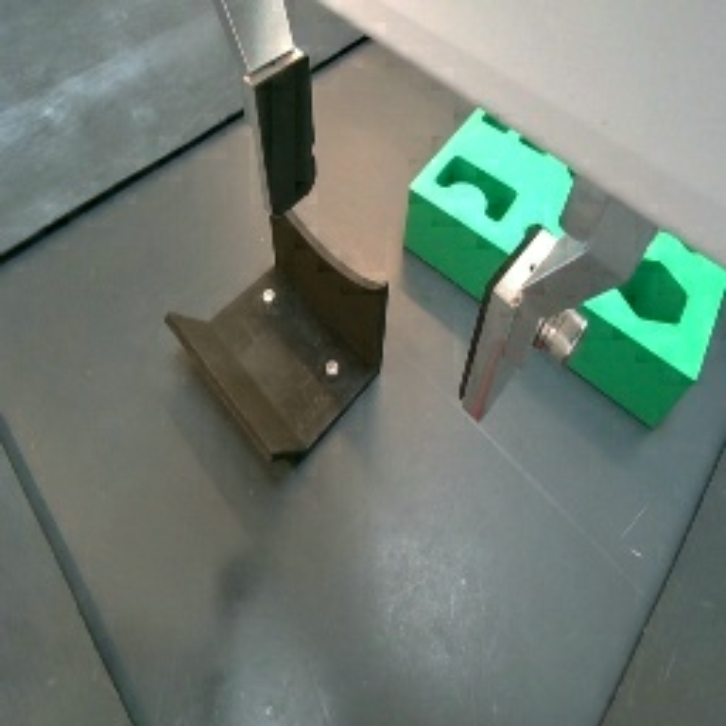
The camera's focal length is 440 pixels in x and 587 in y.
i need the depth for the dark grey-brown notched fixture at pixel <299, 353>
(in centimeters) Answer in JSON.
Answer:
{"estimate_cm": 34.2}
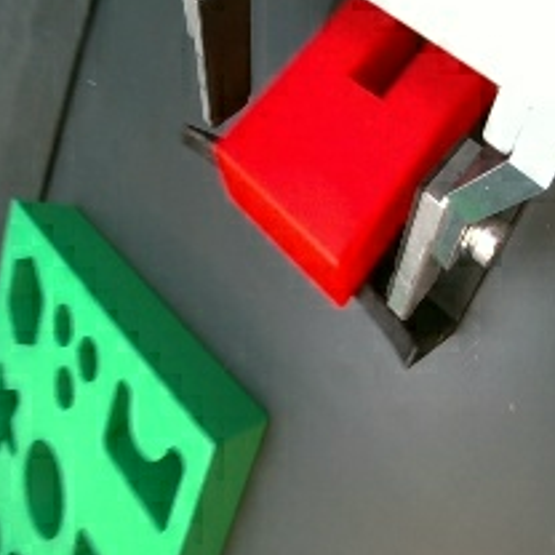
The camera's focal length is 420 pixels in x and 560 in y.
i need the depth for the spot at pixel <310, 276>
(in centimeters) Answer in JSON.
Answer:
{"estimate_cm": 15.4}
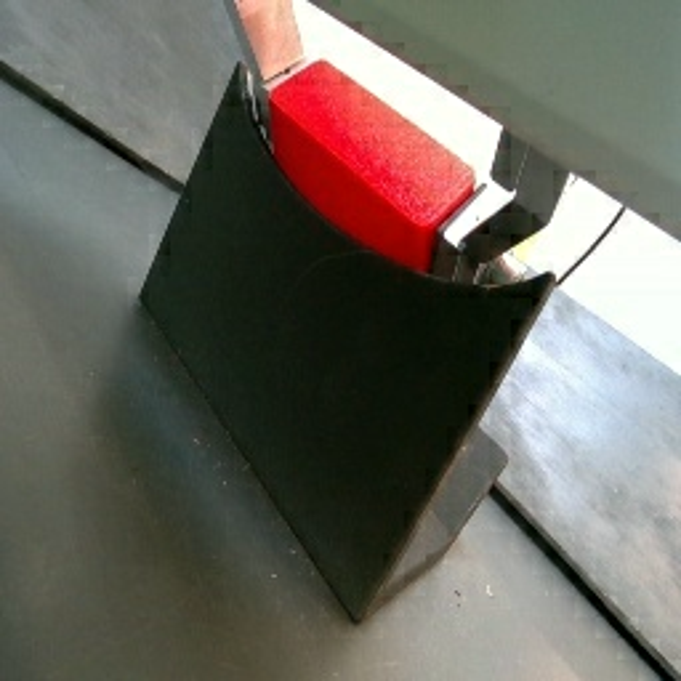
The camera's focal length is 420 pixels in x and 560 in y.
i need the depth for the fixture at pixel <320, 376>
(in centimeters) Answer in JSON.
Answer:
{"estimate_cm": 11.4}
